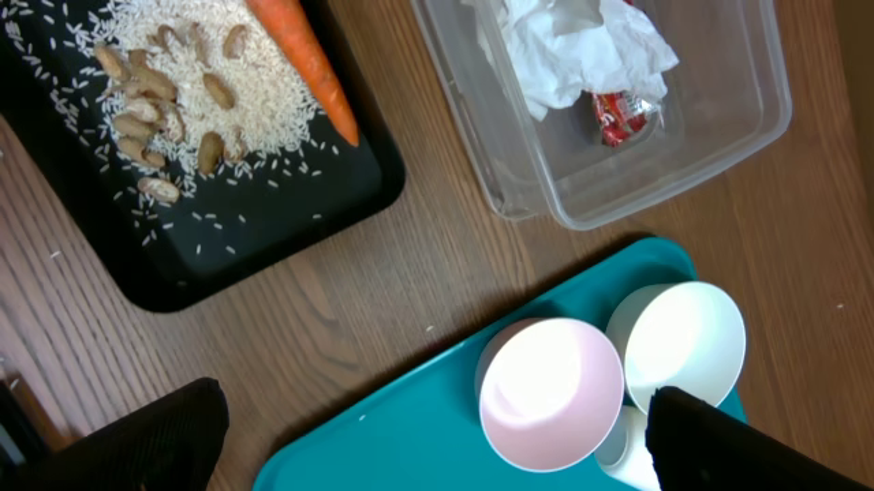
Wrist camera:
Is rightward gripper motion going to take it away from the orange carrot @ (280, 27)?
Yes
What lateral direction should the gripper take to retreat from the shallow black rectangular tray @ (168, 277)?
Right
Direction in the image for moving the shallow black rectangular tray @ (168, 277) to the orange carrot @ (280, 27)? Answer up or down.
Up
